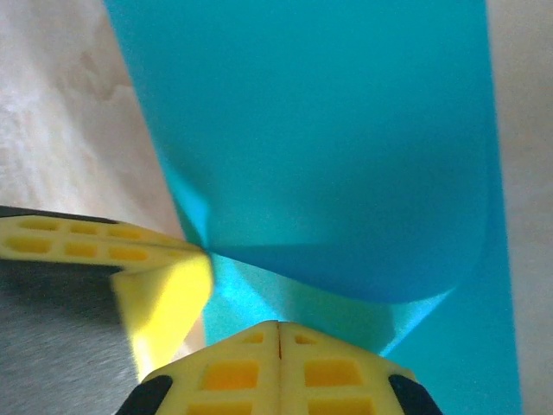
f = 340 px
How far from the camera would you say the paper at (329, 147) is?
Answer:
The camera is 0.075 m from the paper at (329, 147).
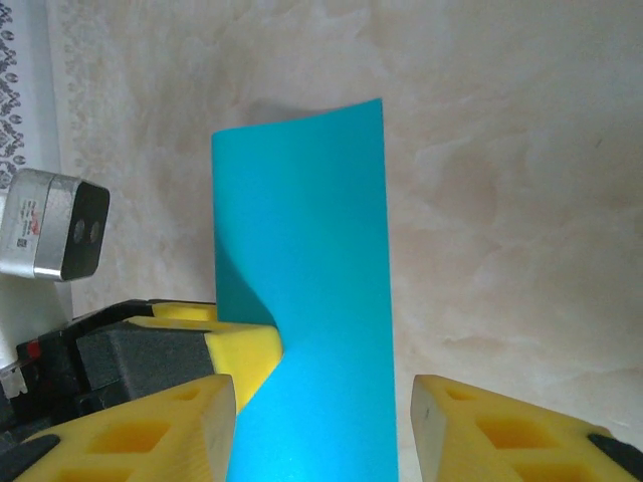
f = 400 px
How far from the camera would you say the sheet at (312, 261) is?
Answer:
The camera is 0.170 m from the sheet at (312, 261).
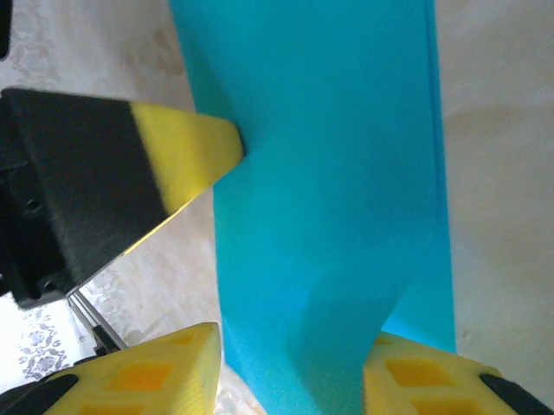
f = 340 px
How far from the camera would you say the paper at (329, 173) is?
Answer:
The camera is 0.103 m from the paper at (329, 173).
